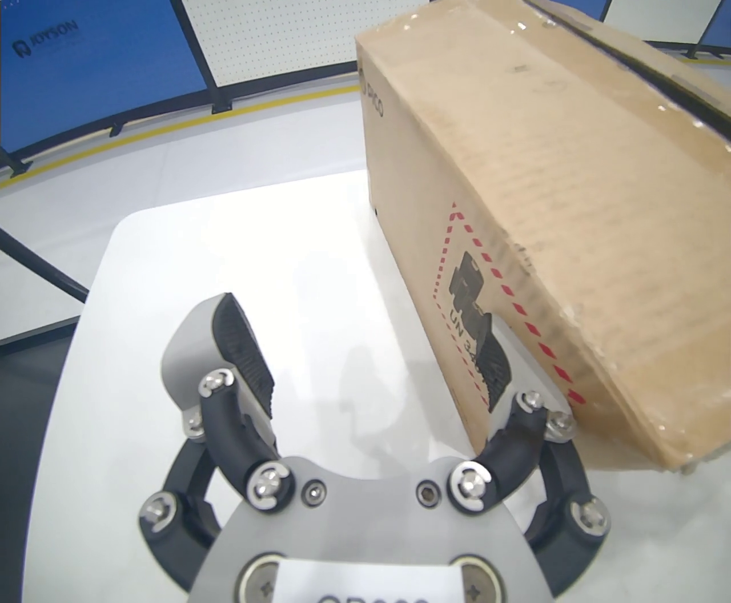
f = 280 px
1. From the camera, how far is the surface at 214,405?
The surface at 214,405 sits about 0.074 meters away.
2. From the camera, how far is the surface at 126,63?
The surface at 126,63 sits about 1.395 meters away.
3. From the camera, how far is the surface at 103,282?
The surface at 103,282 sits about 0.293 meters away.
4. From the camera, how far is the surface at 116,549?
The surface at 116,549 sits about 0.175 meters away.
